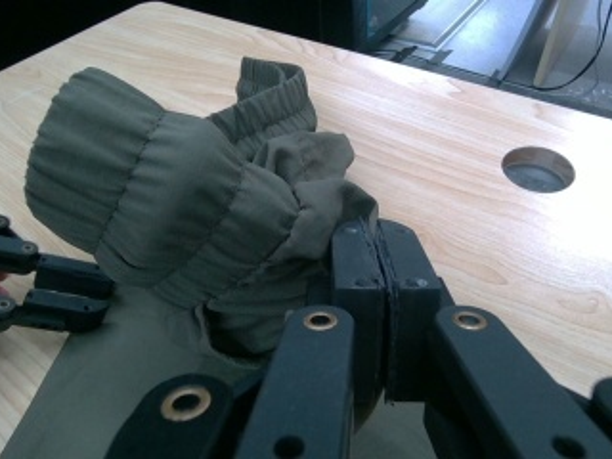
What's the distance to pixel <546, 69> from the camera position (centimetres)? No need to be exact.

I'd say 137 cm.

Tell me if pixel <542, 194> is farther away than pixel <437, 318>. (Y/N)

Y.

From the camera, how far is pixel <370, 142> (centimetres)? No need to be exact.

Estimated at 33 cm.

How much farther than pixel <129, 320> is pixel <458, 21> from the camera (centimetres)? No need to be exact.

Just about 154 cm.

